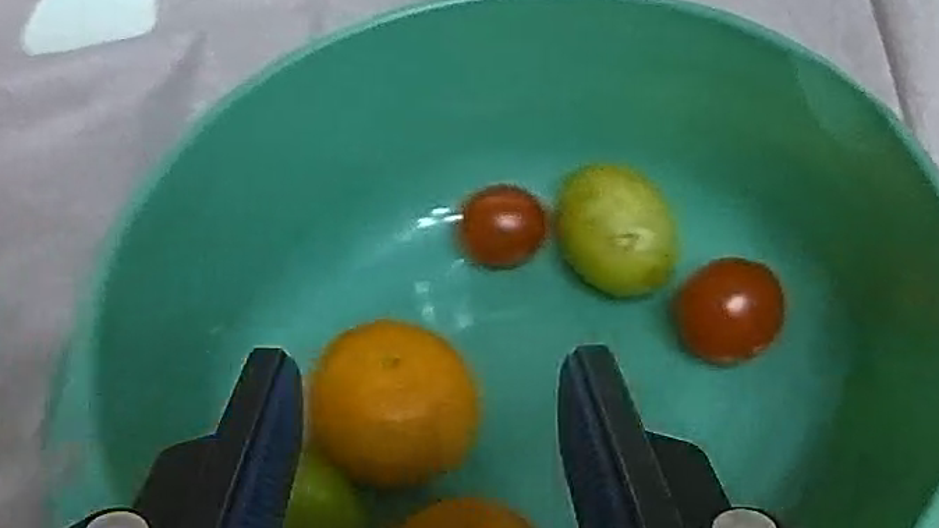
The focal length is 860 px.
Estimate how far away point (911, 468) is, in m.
0.155
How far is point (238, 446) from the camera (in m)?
0.092
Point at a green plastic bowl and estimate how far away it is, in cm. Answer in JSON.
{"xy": [298, 215], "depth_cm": 26.6}
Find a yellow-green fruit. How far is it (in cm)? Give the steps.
Position in the image: (616, 222)
Edges: (616, 165), (616, 297)
Size in the image = 297 − 165 = 132 px
True size ≈ 4.0 cm
Distance = focal length × true size / size in the image = 860 × 4.0 / 132 = 26.1 cm
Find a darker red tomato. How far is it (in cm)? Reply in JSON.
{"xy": [732, 303], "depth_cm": 23.2}
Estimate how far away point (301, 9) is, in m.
0.403
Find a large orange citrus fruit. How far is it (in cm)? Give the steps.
Position in the image: (390, 397)
Edges: (392, 321), (392, 488)
Size in the image = 488 − 321 = 167 px
True size ≈ 4.4 cm
Distance = focal length × true size / size in the image = 860 × 4.4 / 167 = 22.7 cm
